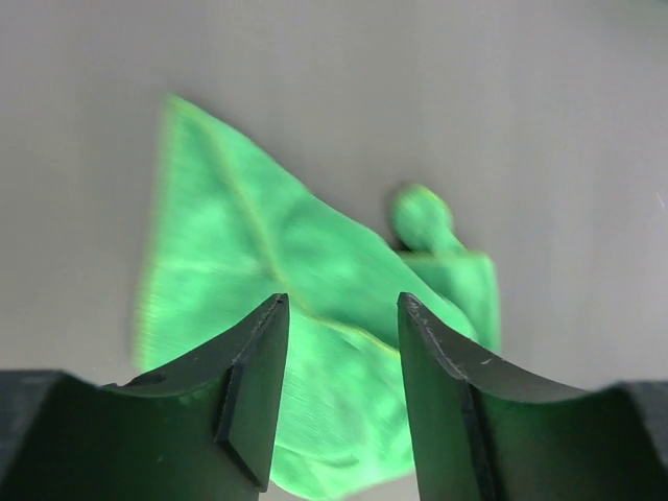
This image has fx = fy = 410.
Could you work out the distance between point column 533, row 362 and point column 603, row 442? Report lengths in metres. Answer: 0.384 m.
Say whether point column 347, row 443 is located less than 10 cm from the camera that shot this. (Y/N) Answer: N.
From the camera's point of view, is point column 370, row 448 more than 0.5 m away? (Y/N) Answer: N.
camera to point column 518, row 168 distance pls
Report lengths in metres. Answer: 0.332 m.
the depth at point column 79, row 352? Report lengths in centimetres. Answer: 21.8 cm.
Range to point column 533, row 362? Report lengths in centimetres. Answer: 37.7 cm.
